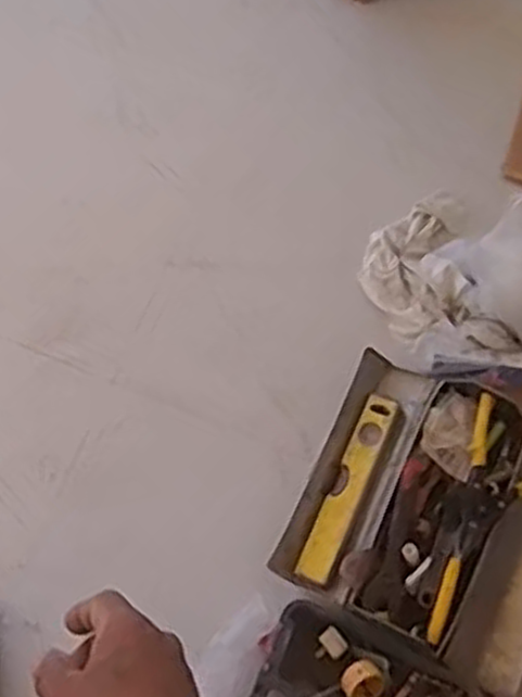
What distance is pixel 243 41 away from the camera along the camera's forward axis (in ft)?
4.904

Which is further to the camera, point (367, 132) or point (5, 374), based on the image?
point (367, 132)

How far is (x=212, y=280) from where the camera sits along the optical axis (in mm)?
1366

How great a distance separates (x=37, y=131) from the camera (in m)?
1.402

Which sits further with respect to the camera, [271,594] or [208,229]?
[208,229]

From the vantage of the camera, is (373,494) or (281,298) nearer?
(373,494)

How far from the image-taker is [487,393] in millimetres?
1251

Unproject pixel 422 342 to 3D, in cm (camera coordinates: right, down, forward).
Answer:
(25.4, -1.2, 131.0)

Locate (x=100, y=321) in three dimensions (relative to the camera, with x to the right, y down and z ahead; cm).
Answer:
(-26.2, -4.5, 133.5)

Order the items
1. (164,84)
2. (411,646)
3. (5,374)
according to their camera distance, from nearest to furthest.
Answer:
(411,646) → (5,374) → (164,84)

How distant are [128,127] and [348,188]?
0.408m

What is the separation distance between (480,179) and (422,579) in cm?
67.9

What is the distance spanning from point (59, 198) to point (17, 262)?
0.131 m

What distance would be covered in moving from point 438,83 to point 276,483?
32.09 inches

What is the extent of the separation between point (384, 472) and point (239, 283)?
0.380 m

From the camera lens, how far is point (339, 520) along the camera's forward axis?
1223 millimetres

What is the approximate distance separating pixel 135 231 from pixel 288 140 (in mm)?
328

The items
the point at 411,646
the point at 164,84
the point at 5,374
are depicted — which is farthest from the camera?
the point at 164,84

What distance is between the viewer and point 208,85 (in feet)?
4.770

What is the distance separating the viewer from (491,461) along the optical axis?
125.7 centimetres

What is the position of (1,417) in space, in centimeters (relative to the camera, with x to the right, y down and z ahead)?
(-40.2, 10.4, 128.2)

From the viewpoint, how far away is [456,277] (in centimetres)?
132.8

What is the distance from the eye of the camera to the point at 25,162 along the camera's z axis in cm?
137.5
